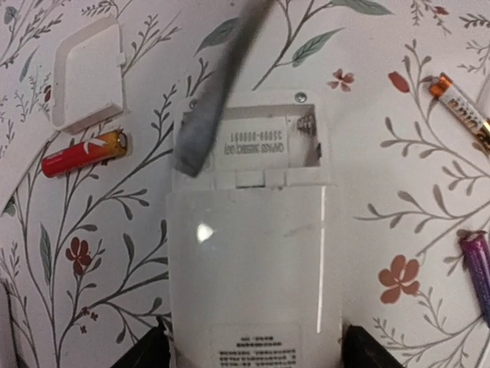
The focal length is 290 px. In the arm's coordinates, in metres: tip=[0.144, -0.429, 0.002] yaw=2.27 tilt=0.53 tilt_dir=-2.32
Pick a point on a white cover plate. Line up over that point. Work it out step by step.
White cover plate: pixel (89, 75)
Spot straight below the gripper: (256, 342)
Offset right in the image ≈ -0.081 m
Offset up in the image ≈ 0.112 m
Image right, in the arm's axes = (cos(yaw), sin(yaw)) = (cos(2.27), sin(2.27)) = (-0.644, 0.765)
Image up, in the arm's axes = (-sin(yaw), cos(yaw)) = (-0.765, -0.644)
Move = offset right × image right + offset up × image up = -0.081 × (-0.644, 0.765) + 0.112 × (-0.765, -0.644) = (-0.034, -0.134) m
Target = tip + move = (0.144, -0.429) + (-0.034, -0.134) = (0.110, -0.563) m
Distance to move = √((-0.034)² + (-0.134)²) = 0.138 m
Lined up already (within 0.02 m)? 0.138 ≥ 0.02, so no
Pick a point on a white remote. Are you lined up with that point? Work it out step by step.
White remote: pixel (254, 277)
Spot straight below the gripper: (256, 342)
Offset right in the image ≈ 0.001 m
Offset up in the image ≈ 0.027 m
Image right, in the arm's axes = (cos(yaw), sin(yaw)) = (cos(2.27), sin(2.27)) = (-0.644, 0.765)
Image up, in the arm's axes = (-sin(yaw), cos(yaw)) = (-0.765, -0.644)
Move = offset right × image right + offset up × image up = 0.001 × (-0.644, 0.765) + 0.027 × (-0.765, -0.644) = (-0.021, -0.017) m
Target = tip + move = (0.144, -0.429) + (-0.021, -0.017) = (0.123, -0.446) m
Distance to move = √((-0.021)² + (-0.017)²) = 0.027 m
Lined up (within 0.02 m)? 0.027 ≥ 0.02, so no
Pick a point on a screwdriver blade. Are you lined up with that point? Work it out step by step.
Screwdriver blade: pixel (212, 109)
Spot straight below the gripper: (256, 342)
Offset right in the image ≈ -0.016 m
Offset up in the image ≈ 0.082 m
Image right, in the arm's axes = (cos(yaw), sin(yaw)) = (cos(2.27), sin(2.27)) = (-0.644, 0.765)
Image up, in the arm's axes = (-sin(yaw), cos(yaw)) = (-0.765, -0.644)
Move = offset right × image right + offset up × image up = -0.016 × (-0.644, 0.765) + 0.082 × (-0.765, -0.644) = (-0.052, -0.065) m
Target = tip + move = (0.144, -0.429) + (-0.052, -0.065) = (0.092, -0.494) m
Distance to move = √((-0.052)² + (-0.065)²) = 0.083 m
Lined up (within 0.02 m)? 0.083 ≥ 0.02, so no
